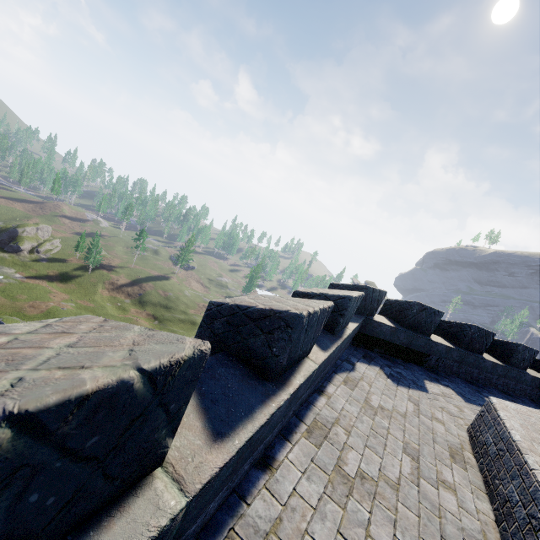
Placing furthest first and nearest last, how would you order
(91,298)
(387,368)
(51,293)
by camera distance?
(91,298) > (51,293) > (387,368)

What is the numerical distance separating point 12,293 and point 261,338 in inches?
2455

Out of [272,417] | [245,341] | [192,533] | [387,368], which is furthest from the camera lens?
[387,368]

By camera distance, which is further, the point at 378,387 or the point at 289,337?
the point at 378,387

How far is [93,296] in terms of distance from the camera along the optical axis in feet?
196

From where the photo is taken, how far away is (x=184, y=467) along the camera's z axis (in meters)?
1.82

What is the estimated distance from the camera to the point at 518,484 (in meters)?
4.04

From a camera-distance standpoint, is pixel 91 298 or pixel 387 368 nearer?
pixel 387 368

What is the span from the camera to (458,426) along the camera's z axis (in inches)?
256

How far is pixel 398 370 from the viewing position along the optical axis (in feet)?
27.5

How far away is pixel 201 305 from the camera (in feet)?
245

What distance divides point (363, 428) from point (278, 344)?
3110 mm

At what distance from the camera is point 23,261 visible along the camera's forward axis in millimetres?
57781

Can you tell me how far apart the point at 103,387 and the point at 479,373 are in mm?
13632

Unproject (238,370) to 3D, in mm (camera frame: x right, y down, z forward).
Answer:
(-361, 1151, 3082)

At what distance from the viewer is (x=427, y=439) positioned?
17.7 feet

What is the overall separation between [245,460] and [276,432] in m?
1.12

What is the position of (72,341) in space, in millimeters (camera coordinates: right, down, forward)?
(-1082, 390, 1477)

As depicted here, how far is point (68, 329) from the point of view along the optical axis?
171 centimetres

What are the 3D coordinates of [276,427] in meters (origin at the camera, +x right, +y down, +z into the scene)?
(0.08, 1.90, 3.25)

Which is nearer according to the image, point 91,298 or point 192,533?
point 192,533

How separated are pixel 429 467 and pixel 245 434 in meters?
4.21

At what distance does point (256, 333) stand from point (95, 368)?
7.12 ft
